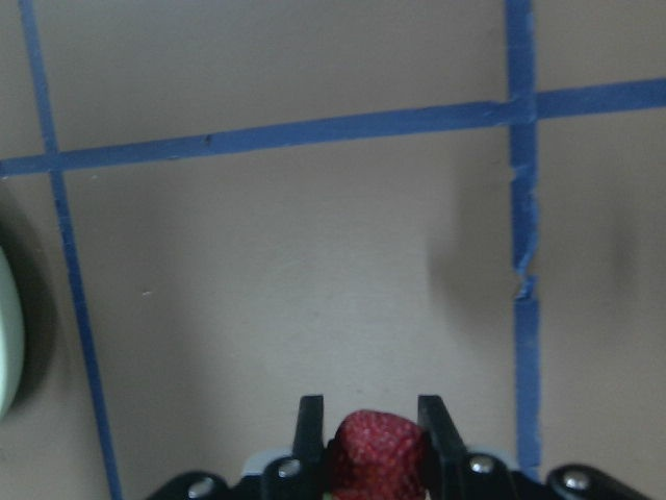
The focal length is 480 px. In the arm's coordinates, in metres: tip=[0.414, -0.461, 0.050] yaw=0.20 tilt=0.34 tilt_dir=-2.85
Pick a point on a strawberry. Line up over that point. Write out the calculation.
Strawberry: pixel (376, 453)
Spot straight below the gripper: (371, 425)
Gap right in the picture ≈ 0.008 m
Gap up in the picture ≈ 0.005 m (measured parallel to the ground, though from here the point appears below the landing spot)
Picture right, in the arm's axes = (cos(yaw), sin(yaw)) = (cos(0.20), sin(0.20)) = (0.980, 0.199)
Picture up, in the arm's axes = (-sin(yaw), cos(yaw)) = (-0.199, 0.980)
Move = gap right × picture right + gap up × picture up = 0.008 × (0.980, 0.199) + 0.005 × (-0.199, 0.980) = (0.007, 0.006) m
New position = tip + move = (0.414, -0.461) + (0.007, 0.006) = (0.421, -0.455) m
Length of the move = √(0.007² + 0.006²) = 0.009 m
Lined up before moving (within 0.02 m)? 0.009 < 0.02, so yes
